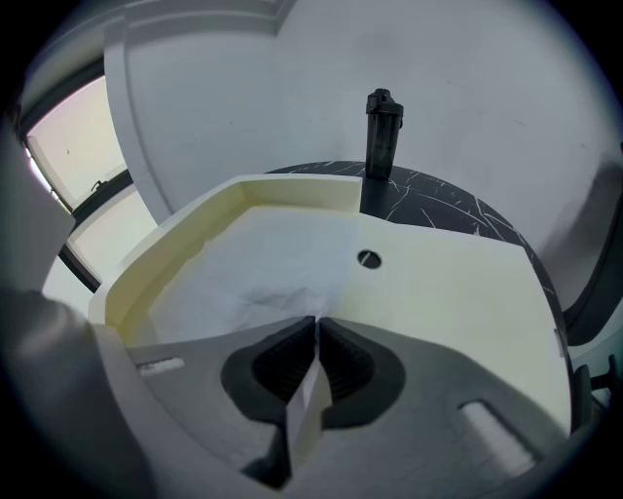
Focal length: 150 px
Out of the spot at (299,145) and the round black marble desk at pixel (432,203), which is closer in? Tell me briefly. The round black marble desk at pixel (432,203) is in front.
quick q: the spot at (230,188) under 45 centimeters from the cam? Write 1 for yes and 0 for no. 1
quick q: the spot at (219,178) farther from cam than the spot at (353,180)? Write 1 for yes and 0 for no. 1
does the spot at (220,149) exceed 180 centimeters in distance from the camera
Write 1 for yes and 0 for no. 0
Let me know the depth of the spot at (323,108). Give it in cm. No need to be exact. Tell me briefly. It's roughly 65 centimeters from the lens.
